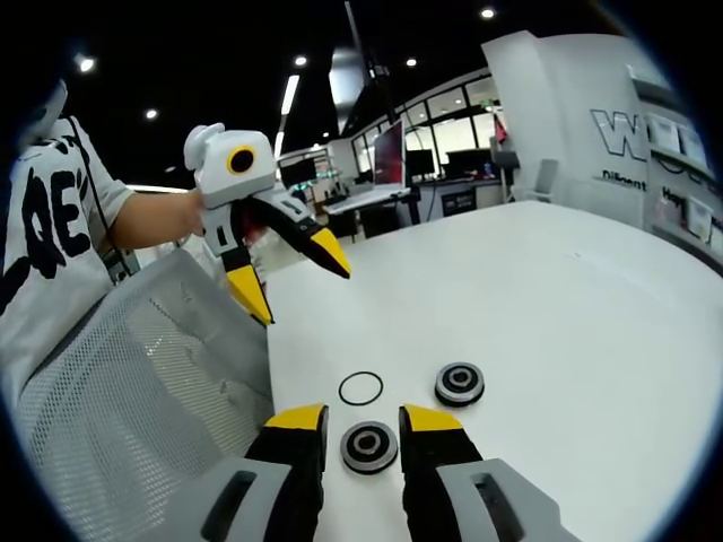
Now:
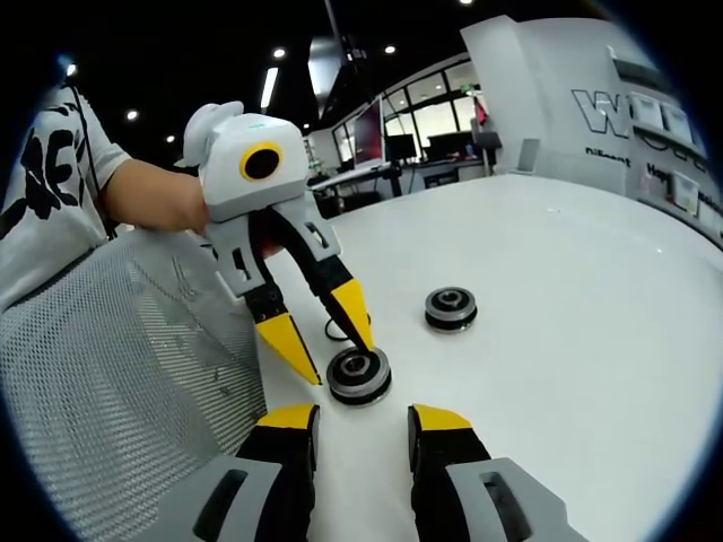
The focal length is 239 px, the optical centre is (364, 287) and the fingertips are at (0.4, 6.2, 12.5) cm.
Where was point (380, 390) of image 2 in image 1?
[387, 464]
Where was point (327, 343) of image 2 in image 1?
[341, 408]
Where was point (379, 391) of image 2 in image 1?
[386, 465]
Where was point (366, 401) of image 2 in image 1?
[375, 472]
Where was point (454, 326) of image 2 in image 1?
[462, 405]
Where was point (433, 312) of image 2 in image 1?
[443, 392]
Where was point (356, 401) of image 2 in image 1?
[366, 472]
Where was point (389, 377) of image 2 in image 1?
[396, 453]
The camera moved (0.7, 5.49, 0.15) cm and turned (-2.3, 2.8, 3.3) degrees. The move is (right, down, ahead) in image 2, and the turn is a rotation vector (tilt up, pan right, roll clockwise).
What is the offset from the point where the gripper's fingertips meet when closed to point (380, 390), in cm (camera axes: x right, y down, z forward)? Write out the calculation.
Match in image 1: (387, 464)
Lens distortion: too large to triangulate
Estimated depth ≈ 13.8 cm
Right of the camera ≈ 1.0 cm
Down from the camera ≈ 6.4 cm
From the fingertips = (right, down, depth) - fingertips = (1.0, 6.4, 13.8) - (0.4, 6.2, 12.5) = (0.6, 0.2, 1.3) cm
Between the fingers? maybe
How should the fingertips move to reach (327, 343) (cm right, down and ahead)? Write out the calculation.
Match in image 1: (341, 408)
Lens distortion: too large to triangulate
Estimated depth ≈ 20.2 cm
Right of the camera ≈ -3.2 cm
Down from the camera ≈ 4.9 cm
From the fingertips = (right, down, depth) - fingertips = (-3.2, 4.9, 20.2) - (0.4, 6.2, 12.5) = (-3.6, -1.3, 7.7) cm
Between the fingers? no
